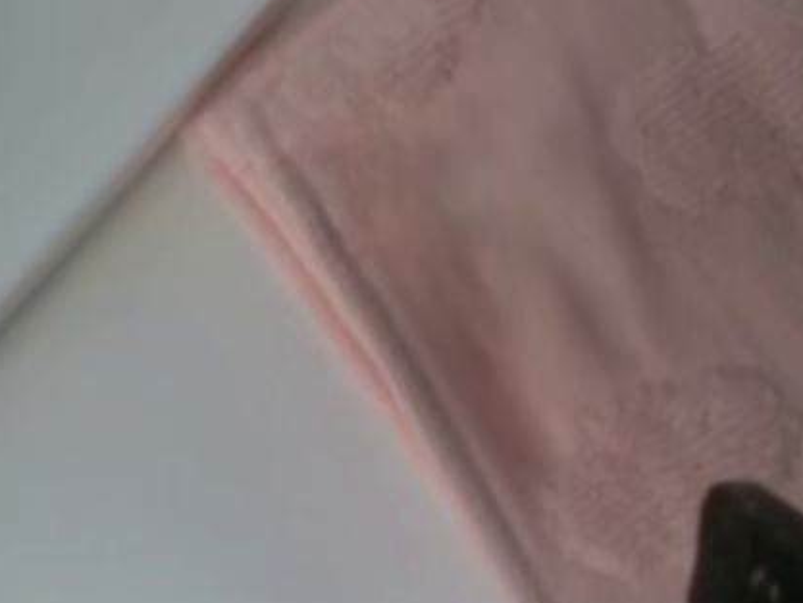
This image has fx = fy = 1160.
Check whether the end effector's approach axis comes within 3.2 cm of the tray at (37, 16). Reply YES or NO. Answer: NO
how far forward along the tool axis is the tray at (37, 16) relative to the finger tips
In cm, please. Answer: 13.0
